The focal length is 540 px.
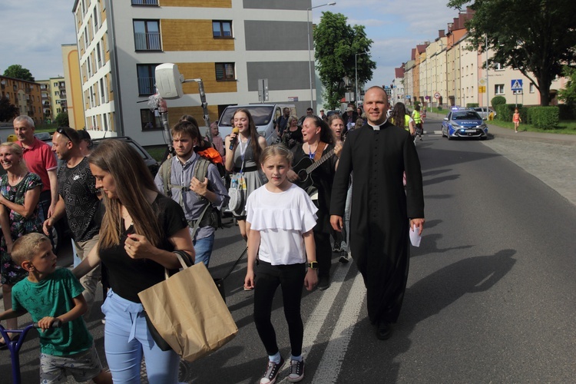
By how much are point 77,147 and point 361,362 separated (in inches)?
117

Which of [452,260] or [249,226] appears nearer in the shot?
[249,226]

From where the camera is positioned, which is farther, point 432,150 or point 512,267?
point 432,150

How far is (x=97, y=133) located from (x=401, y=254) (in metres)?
47.3

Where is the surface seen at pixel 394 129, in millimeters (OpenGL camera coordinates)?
(850, 500, -4312)

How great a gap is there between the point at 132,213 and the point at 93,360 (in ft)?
3.82

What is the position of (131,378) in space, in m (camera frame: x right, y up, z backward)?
(-0.78, -0.93, -2.70)

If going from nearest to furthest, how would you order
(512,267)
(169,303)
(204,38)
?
(169,303), (512,267), (204,38)

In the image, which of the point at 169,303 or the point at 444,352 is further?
the point at 444,352

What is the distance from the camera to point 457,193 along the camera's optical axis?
1148cm

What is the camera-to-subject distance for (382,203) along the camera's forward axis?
430 cm

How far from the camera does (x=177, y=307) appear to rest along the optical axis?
241cm

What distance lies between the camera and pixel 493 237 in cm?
746

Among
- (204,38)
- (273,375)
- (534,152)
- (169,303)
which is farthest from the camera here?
(204,38)

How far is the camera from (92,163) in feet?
8.43

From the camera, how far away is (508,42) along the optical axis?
3684cm

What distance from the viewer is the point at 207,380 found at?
12.2ft

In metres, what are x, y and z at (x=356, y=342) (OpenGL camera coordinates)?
(0.54, -1.18, -4.21)

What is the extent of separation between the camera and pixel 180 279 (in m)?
2.42

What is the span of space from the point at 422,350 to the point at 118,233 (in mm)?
2498

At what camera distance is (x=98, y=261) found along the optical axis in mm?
2895

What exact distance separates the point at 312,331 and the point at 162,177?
1848mm

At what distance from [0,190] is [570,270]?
18.7 ft
